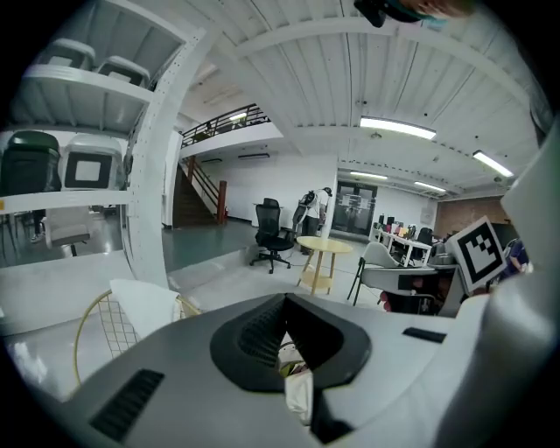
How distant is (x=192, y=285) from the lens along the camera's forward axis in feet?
4.11

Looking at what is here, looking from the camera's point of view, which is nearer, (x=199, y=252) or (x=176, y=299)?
(x=176, y=299)

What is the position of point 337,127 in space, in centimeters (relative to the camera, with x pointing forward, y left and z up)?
(223.9, -113.2, 205.4)

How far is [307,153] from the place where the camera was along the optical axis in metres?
3.67

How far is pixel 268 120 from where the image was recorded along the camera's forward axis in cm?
311.2

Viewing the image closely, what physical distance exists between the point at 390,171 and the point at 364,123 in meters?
2.97

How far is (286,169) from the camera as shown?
396.8cm

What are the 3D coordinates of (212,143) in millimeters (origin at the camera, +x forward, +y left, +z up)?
(3582, 2265, 2683)

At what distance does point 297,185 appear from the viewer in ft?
12.76

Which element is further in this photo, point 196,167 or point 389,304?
point 196,167

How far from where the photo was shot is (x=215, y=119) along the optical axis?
144.67 inches

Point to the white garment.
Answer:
(297,390)

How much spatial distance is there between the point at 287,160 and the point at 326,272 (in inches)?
135.48

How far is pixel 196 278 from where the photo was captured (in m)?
1.31

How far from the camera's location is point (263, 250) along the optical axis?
2.58m

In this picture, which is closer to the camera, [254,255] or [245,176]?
[254,255]

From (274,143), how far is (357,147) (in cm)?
228.6

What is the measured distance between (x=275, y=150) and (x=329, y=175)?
6.230ft
